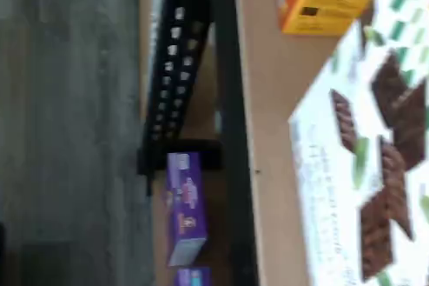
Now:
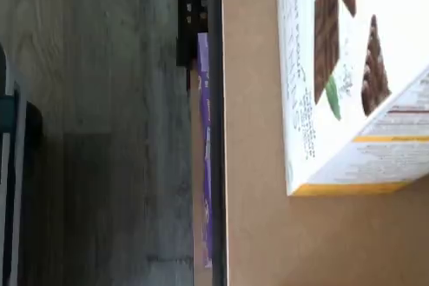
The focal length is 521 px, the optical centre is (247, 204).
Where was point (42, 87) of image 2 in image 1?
[1, 198]
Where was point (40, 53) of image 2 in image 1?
[0, 165]
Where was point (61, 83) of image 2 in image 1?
[20, 194]
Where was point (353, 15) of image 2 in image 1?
[411, 240]
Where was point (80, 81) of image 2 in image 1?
[40, 191]
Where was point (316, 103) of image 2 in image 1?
[363, 282]
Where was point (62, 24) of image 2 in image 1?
[22, 138]
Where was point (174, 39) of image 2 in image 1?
[133, 151]
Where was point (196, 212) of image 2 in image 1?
out of view
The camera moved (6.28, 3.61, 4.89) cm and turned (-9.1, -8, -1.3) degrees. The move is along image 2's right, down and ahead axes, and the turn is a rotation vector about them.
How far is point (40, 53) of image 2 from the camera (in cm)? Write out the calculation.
Match in image 1: (0, 165)
Lens distortion: small
Corrected for the turn = (0, 165) rotated by (9.1, 8, 1.3) degrees = (81, 80)
Parallax in x = 81 - 40 = 41 px
Pixels from centre = 81 - 247 = -166 px
Depth = (focal length * move right - pixels from centre * move ahead) / parallax = (521 * 6.28 - (-166) * 4.89) / 41 = (3271.88 - (-811.74)) / 41 = 4083.62 / 41 = 99.6 cm
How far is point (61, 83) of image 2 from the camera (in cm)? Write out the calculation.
Match in image 1: (20, 194)
Lens distortion: small
Corrected for the turn = (20, 194) rotated by (9.1, 8, 1.3) degrees = (101, 108)
Parallax in x = 101 - 61 = 40 px
Pixels from centre = 101 - 247 = -146 px
Depth = (focal length * move right - pixels from centre * move ahead) / parallax = (521 * 6.28 - (-146) * 4.89) / 40 = (3271.88 - (-713.94)) / 40 = 3985.82 / 40 = 99.6 cm
